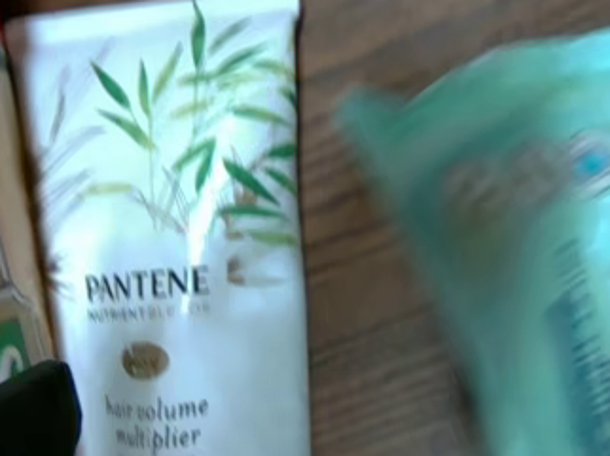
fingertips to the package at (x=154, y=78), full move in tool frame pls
left 55 mm, up 31 mm and forward 70 mm
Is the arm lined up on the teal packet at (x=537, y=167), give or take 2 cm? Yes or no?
no
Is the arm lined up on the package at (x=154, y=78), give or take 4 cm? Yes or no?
no
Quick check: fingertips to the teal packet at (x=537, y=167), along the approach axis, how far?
approximately 56 mm
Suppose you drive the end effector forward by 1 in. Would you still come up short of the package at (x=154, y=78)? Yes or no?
yes
